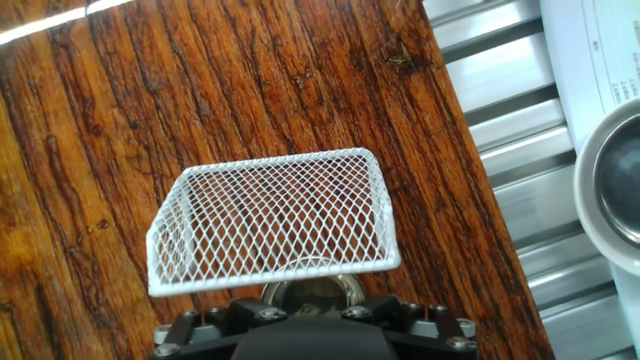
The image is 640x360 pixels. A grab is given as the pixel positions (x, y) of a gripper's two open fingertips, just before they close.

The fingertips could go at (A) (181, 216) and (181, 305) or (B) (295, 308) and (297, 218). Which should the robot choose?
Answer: B

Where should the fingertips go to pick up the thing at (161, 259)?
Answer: [[248, 161], [282, 311]]

